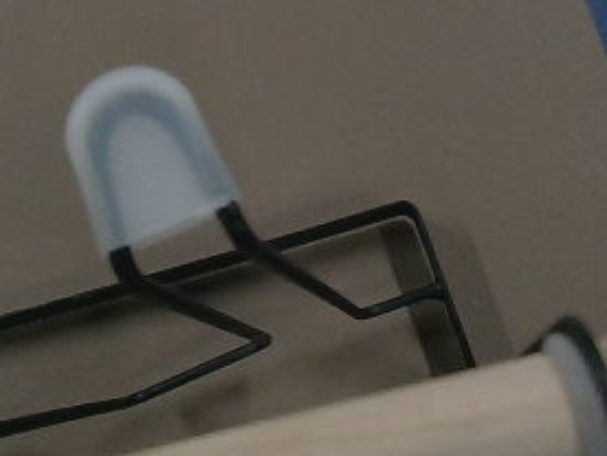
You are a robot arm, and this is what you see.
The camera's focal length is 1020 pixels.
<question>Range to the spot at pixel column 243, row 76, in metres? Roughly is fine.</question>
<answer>Measured from the camera, the spot at pixel column 243, row 76 is 0.31m away.</answer>
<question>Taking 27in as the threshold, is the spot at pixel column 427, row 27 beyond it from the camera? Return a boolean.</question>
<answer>false</answer>
